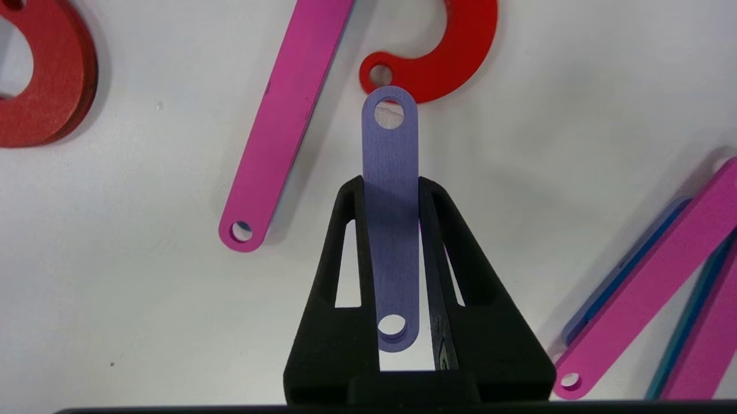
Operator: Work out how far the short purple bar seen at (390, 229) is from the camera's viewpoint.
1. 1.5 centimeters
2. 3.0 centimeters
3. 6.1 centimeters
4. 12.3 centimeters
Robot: 4
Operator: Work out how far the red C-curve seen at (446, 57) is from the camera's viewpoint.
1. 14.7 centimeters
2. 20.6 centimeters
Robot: 1
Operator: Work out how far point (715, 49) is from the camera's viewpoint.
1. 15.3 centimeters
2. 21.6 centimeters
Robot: 1
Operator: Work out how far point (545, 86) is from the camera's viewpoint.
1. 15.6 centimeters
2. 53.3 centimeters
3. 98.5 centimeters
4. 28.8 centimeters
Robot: 1
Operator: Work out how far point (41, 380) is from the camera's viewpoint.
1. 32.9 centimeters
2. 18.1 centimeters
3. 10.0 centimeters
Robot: 2
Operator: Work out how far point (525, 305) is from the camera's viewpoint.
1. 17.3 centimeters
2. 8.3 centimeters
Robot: 1
